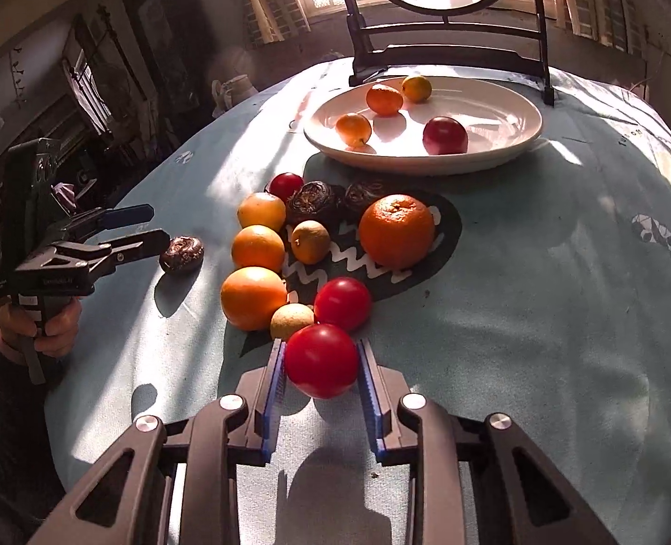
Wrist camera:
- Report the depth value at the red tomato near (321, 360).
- Its depth is about 103 millimeters.
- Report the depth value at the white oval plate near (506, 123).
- Its depth is about 247 millimeters.
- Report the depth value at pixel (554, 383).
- Its depth is about 103 millimeters.
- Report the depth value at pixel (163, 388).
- Its depth is about 158 millimeters.
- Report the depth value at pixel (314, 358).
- Its depth is about 103 millimeters.
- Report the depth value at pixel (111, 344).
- Its depth is about 196 millimeters.
